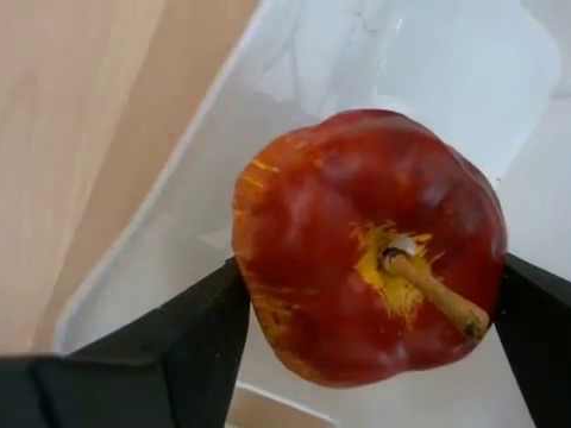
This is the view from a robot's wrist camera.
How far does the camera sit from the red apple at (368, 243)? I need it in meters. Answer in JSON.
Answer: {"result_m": 0.084}
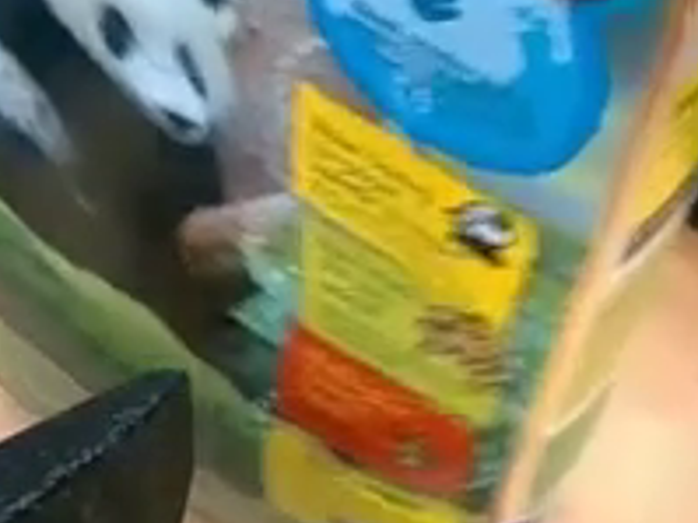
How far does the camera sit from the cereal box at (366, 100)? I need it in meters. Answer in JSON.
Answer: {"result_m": 0.159}
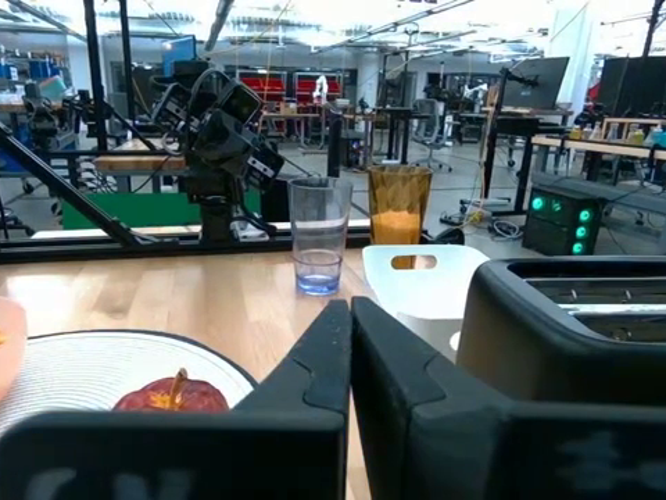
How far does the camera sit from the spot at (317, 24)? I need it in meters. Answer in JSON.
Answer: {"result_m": 4.982}
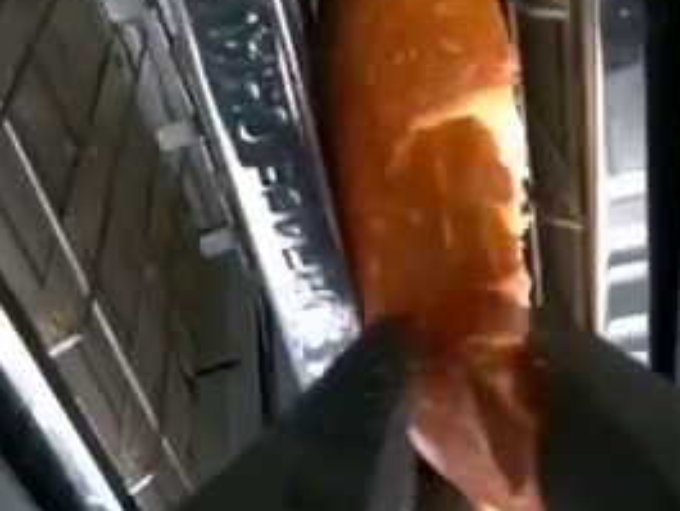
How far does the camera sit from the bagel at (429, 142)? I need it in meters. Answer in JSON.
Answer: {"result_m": 0.103}
